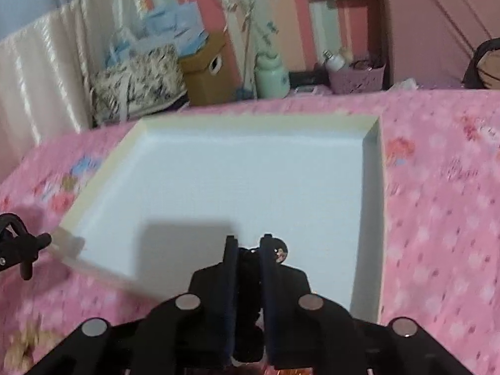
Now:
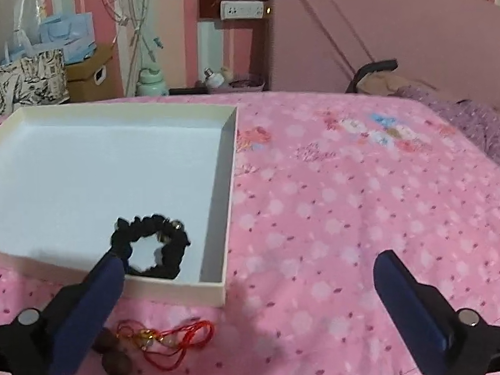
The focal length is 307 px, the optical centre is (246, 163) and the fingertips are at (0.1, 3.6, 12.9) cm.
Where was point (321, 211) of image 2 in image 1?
[465, 242]
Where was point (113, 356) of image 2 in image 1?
out of view
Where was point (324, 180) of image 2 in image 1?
[467, 204]
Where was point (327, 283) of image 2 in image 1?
[463, 323]
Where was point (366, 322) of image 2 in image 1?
[490, 363]
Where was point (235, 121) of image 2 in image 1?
[380, 134]
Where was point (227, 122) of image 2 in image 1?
[369, 133]
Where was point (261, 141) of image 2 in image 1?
[404, 155]
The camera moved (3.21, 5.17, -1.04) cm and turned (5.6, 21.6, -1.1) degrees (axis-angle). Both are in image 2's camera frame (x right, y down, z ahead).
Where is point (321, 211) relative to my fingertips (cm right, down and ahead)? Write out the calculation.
In image 1: (465, 242)
Lens distortion: too large to triangulate
Estimated depth ≈ 26.9 cm
Right of the camera ≈ 6.8 cm
Down from the camera ≈ 4.4 cm
From the fingertips = (right, down, depth) - fingertips = (6.8, 4.4, 26.9) - (0.1, 3.6, 12.9) = (6.7, 0.8, 14.0) cm
If I closed now, would that point be between the fingertips? no
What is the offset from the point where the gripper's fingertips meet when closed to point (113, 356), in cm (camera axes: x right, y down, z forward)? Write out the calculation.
In image 1: out of view, so can't triangulate
Estimated depth ≈ 14.8 cm
Right of the camera ≈ -8.2 cm
Down from the camera ≈ 11.9 cm
From the fingertips = (right, down, depth) - fingertips = (-8.2, 11.9, 14.8) - (0.1, 3.6, 12.9) = (-8.3, 8.3, 1.9) cm
If I closed now, would that point be between the fingertips? no
